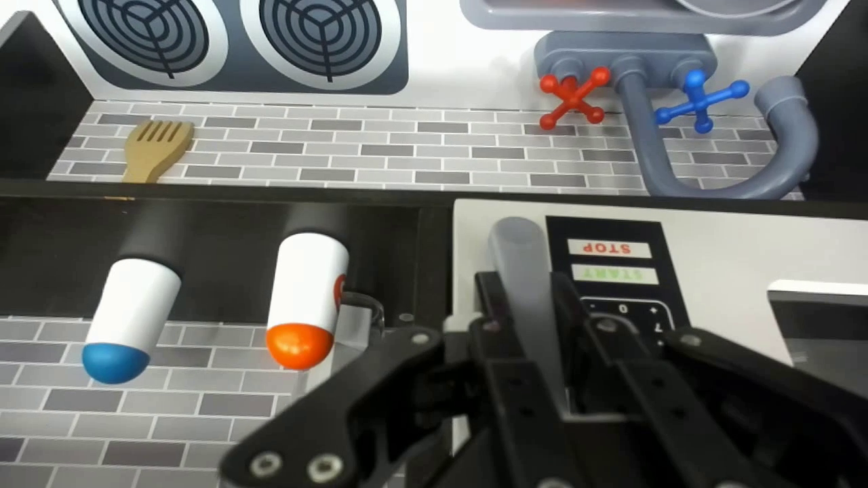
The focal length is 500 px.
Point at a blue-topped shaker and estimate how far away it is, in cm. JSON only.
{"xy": [129, 322], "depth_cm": 23.1}
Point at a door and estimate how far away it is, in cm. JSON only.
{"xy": [729, 272], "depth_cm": 19.7}
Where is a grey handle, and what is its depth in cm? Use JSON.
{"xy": [521, 251], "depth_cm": 17.1}
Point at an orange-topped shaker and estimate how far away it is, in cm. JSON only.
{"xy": [304, 298], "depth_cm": 21.3}
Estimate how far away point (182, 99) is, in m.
0.426
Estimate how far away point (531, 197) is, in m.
0.213
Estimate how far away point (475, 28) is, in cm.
36.6
